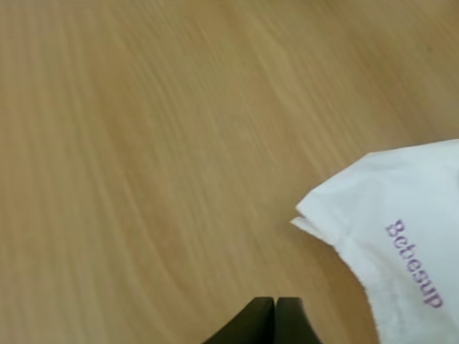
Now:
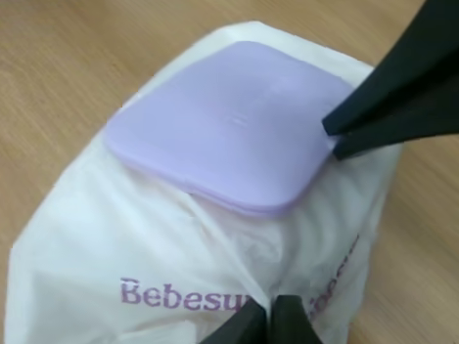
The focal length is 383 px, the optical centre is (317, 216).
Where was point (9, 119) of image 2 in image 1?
[282, 84]
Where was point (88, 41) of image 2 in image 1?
[335, 31]
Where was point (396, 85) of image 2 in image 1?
out of view
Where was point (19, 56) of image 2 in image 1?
[289, 34]
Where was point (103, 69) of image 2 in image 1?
[345, 58]
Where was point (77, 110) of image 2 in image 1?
[327, 88]
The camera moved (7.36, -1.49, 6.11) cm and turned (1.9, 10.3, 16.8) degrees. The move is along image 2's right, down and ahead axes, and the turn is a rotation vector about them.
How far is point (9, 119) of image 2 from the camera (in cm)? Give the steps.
In image 1: (282, 84)
Lens distortion: too large to triangulate
Depth ≈ 21.4 cm
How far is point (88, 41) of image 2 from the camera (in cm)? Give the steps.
In image 1: (335, 31)
Lens distortion: small
Without the rotation = (335, 31) rotated by (-1.9, -10.3, -16.8) degrees = (214, 56)
Disparity in x = 214 − 88 = 126 px
Pixels from centre = 214 − 317 = -103 px
Depth = (focal length × move right − pixels from centre × move ahead) ÷ disparity = (383 × 7.36 − (-103) × 6.11) ÷ 126 = (2818.88 − (-629.33)) ÷ 126 = 3448.21 ÷ 126 = 27.4 cm
